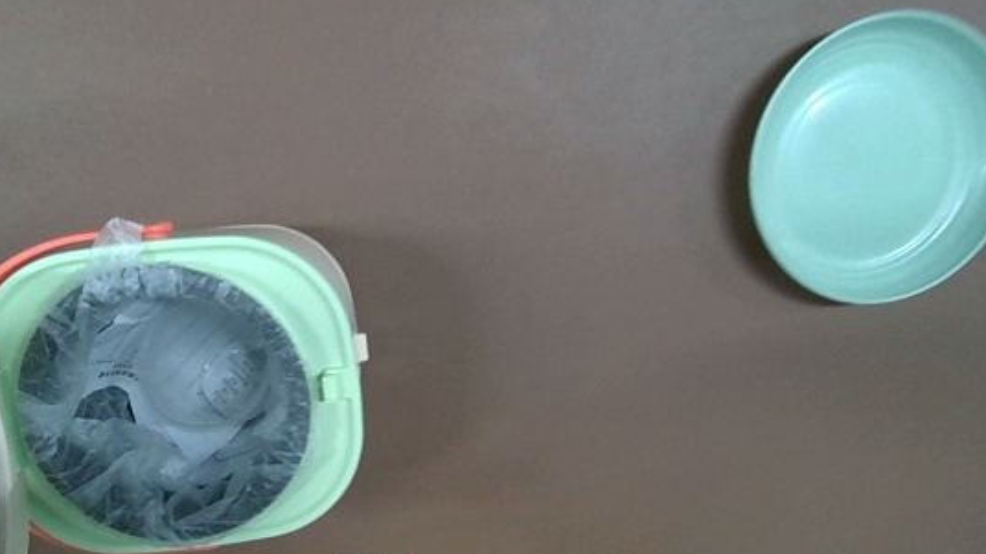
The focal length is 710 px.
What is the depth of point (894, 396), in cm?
55.7
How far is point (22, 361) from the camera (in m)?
0.332
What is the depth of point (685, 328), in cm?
53.6
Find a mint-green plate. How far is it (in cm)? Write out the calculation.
Location: (878, 175)
Edge pixels: (878, 15), (878, 300)
Span in the image = 300 − 15 = 285 px
Real span ≈ 19.9 cm
Distance = focal length × real span / span in the image = 710 × 19.9 / 285 = 49.6 cm
